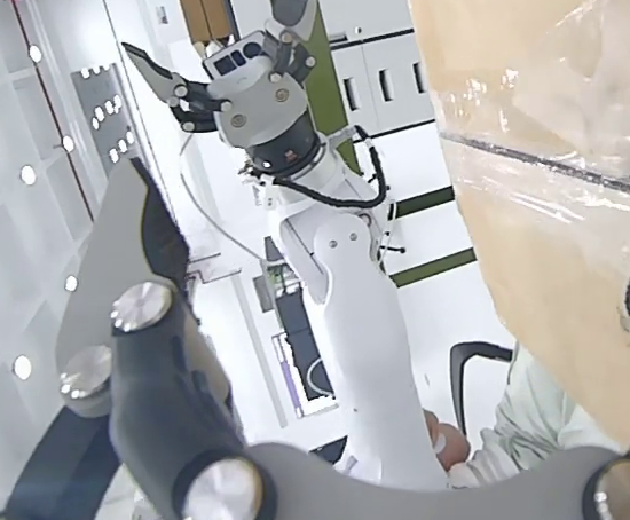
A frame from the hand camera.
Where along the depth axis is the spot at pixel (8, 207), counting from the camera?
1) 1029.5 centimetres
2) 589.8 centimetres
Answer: 2
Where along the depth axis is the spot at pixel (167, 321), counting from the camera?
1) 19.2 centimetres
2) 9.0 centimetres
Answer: 2
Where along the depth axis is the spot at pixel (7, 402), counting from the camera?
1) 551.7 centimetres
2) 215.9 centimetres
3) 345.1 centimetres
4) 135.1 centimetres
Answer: 1
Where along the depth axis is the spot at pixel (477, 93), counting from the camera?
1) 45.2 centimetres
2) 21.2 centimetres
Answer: 2
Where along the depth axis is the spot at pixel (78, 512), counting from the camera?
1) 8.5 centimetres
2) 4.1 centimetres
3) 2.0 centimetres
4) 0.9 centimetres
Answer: 1
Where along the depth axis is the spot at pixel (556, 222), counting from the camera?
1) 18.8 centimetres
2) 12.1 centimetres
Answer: 1
